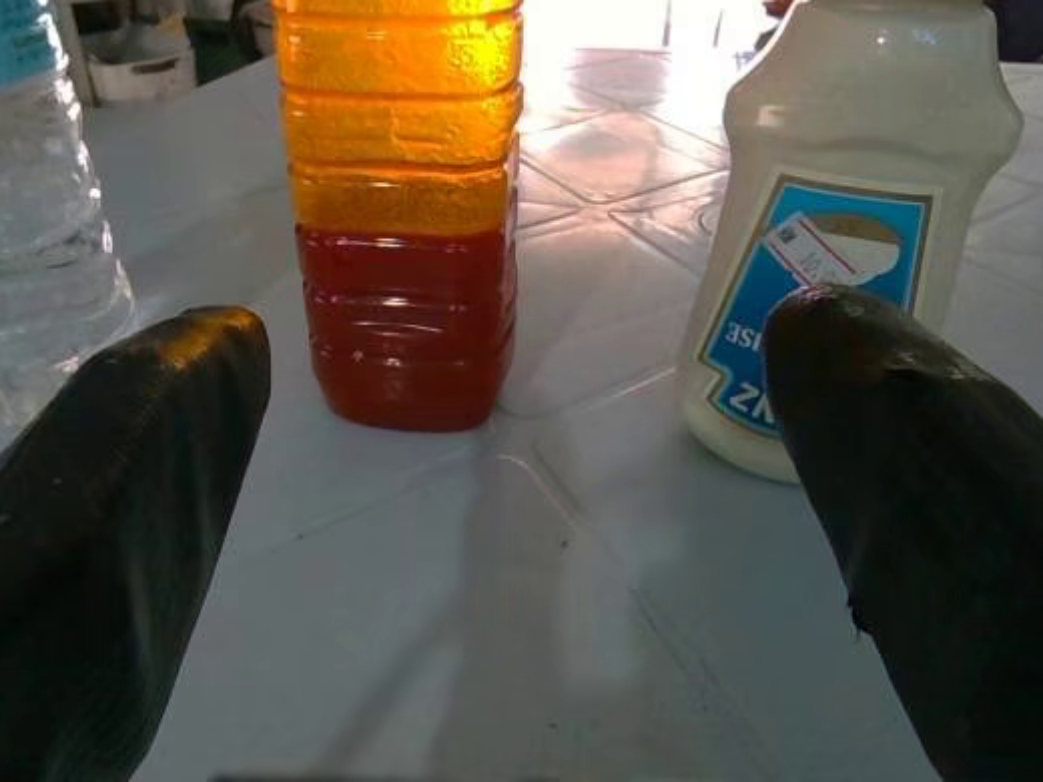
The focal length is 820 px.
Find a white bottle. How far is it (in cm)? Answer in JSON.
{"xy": [855, 181], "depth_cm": 17.0}
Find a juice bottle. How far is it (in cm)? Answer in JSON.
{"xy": [402, 121], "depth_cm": 18.6}
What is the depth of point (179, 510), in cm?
7.1
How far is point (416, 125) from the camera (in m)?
0.187
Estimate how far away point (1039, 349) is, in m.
0.277
